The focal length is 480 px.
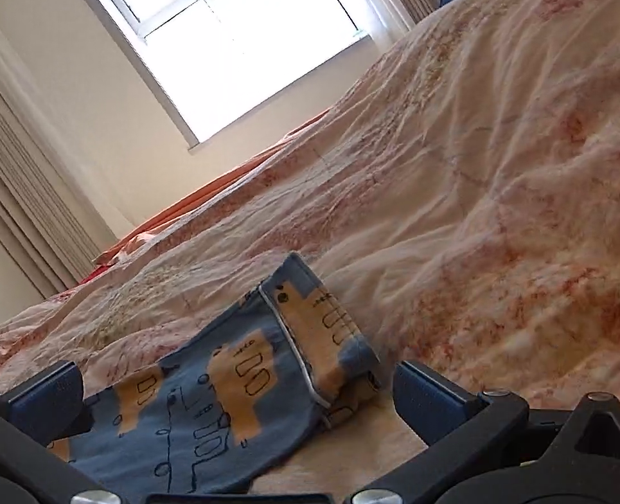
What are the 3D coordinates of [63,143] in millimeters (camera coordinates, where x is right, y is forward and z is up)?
(-1423, 2494, 640)

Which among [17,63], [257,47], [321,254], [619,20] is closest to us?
[619,20]

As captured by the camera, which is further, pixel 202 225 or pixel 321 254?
pixel 202 225

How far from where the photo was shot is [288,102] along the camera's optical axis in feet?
9.081

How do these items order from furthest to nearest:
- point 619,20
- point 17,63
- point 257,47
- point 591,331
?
point 257,47 > point 17,63 > point 619,20 > point 591,331

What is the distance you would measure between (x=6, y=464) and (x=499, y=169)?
28.2 cm

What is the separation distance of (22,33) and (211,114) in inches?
52.97

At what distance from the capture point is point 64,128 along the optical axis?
254.2 centimetres

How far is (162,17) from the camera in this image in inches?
121.25

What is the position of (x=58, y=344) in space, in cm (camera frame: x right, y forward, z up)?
(-33.8, 58.2, -12.9)

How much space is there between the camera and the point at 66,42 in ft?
8.002

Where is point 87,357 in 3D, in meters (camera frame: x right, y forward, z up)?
(-0.228, 0.453, -0.111)

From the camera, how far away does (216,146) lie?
2780mm

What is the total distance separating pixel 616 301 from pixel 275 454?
6.26 inches

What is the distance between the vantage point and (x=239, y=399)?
9.96 inches

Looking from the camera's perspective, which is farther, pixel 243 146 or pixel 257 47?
pixel 257 47

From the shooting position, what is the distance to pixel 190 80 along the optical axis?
3.088 meters

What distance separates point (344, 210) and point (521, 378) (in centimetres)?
25.3

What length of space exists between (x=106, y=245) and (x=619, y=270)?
284.8 cm

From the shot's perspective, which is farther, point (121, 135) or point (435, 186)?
point (121, 135)

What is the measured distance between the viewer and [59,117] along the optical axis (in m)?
2.541

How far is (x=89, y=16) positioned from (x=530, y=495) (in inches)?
121.03

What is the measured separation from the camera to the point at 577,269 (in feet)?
0.580
